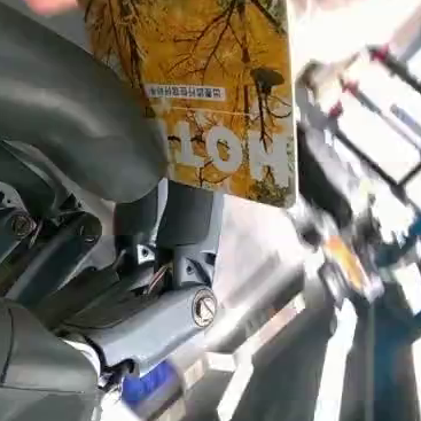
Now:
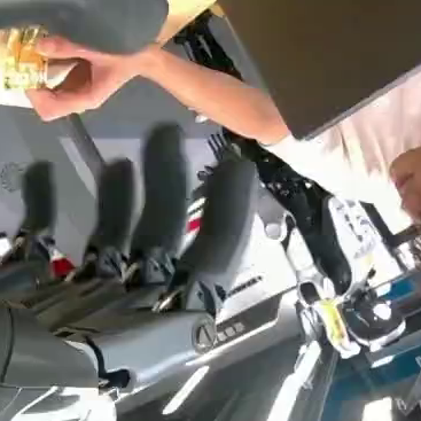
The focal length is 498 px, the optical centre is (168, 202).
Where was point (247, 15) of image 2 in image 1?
out of view
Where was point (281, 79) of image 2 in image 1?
out of view
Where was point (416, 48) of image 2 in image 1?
out of view
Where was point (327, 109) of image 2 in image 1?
out of view
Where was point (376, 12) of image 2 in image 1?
out of view
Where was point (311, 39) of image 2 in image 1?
out of view
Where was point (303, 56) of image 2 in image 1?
out of view
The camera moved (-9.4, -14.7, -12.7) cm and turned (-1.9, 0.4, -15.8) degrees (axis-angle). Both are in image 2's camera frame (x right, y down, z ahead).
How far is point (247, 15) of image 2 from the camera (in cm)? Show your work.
In image 1: out of view, so can't triangulate
Depth by eye ≈ 29.3 cm
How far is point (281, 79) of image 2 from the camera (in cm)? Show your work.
In image 1: out of view, so can't triangulate
Depth by eye ≈ 27.5 cm
